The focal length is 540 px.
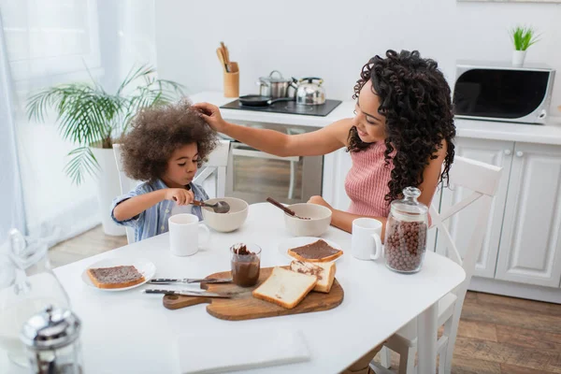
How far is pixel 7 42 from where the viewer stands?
2.55 m

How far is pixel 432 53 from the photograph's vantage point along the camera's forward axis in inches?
117

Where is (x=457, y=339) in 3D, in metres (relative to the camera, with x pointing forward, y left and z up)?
(2.34, -0.77, -0.67)

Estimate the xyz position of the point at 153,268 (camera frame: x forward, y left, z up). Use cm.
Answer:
(130, 31, -20)

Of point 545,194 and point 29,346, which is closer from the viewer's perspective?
point 29,346

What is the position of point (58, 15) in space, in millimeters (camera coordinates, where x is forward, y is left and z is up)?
(2846, 1178, 910)

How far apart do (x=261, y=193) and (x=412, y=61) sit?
1488 millimetres

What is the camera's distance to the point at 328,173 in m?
2.76

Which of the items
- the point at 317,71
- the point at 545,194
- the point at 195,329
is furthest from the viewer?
the point at 317,71

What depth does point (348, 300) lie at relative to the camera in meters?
1.21

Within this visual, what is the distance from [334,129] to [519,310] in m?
1.44

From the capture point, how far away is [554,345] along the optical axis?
2330 millimetres

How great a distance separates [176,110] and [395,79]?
663mm

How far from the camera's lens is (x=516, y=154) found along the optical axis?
97.8 inches

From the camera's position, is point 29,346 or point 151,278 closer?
point 29,346

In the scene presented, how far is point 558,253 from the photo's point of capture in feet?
8.45

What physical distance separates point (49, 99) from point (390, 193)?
2.03 metres

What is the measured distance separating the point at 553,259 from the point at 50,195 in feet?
8.63

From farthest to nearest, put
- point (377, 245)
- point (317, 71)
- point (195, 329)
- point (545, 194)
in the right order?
point (317, 71) → point (545, 194) → point (377, 245) → point (195, 329)

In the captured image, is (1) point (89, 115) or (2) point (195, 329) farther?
(1) point (89, 115)

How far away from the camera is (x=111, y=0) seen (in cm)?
322

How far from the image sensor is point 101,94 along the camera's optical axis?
2990mm

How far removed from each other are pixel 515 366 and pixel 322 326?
57.3 inches
